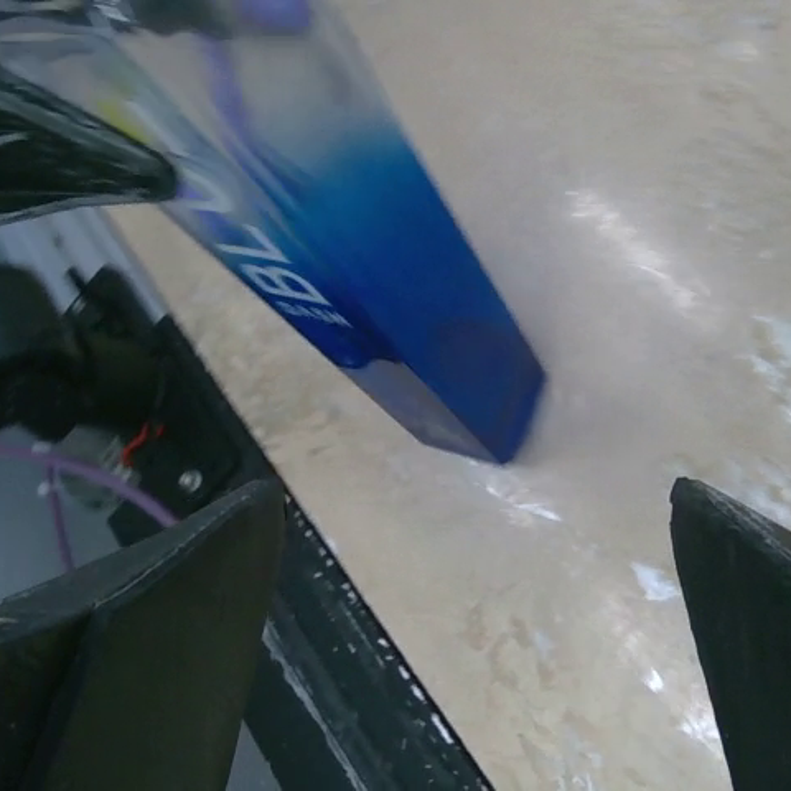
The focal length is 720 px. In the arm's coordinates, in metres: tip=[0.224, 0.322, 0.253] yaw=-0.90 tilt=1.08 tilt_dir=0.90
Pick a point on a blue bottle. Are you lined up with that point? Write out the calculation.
Blue bottle: pixel (378, 282)
Spot straight below the gripper: (661, 552)
Gap right in the picture ≈ -0.060 m
Gap up in the picture ≈ 0.087 m
Picture right, in the arm's axes = (cos(yaw), sin(yaw)) = (cos(-0.90), sin(-0.90)) = (0.622, -0.783)
Picture up, in the arm's axes = (-sin(yaw), cos(yaw)) = (0.783, 0.622)
Move = gap right × picture right + gap up × picture up = -0.060 × (0.622, -0.783) + 0.087 × (0.783, 0.622) = (0.031, 0.101) m
Target = tip + move = (0.224, 0.322) + (0.031, 0.101) = (0.255, 0.423) m
Distance to move = √(0.031² + 0.101²) = 0.106 m
Lined up (within 0.02 m)? 0.106 ≥ 0.02, so no
